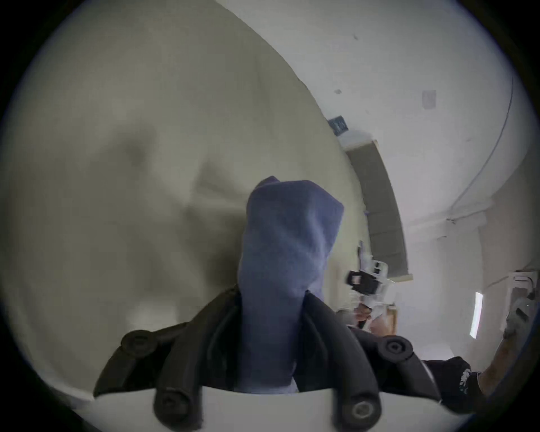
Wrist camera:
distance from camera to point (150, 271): 8.3 cm
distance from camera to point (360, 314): 33.9 cm
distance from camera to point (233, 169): 16.1 cm
